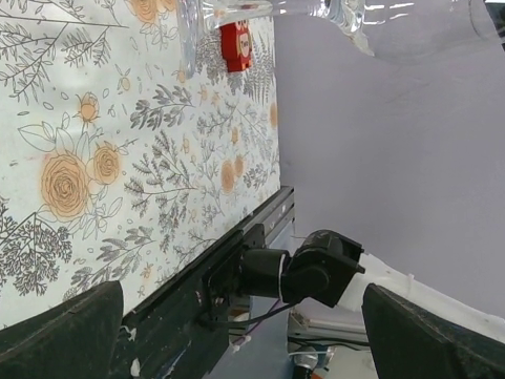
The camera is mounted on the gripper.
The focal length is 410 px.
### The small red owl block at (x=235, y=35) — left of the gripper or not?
Yes

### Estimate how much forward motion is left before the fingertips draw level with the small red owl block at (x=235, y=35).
38.1 cm

